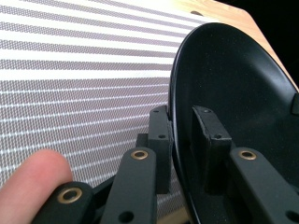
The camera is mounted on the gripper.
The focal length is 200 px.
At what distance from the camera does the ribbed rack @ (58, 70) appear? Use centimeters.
20.7 centimeters
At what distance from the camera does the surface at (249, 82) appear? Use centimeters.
20.2 centimeters
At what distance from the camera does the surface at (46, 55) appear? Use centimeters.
20.9 centimeters
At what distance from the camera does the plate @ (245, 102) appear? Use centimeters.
19.5 centimeters
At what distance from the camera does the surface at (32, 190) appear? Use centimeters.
5.4 centimeters
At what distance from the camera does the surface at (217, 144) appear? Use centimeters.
7.3 centimeters
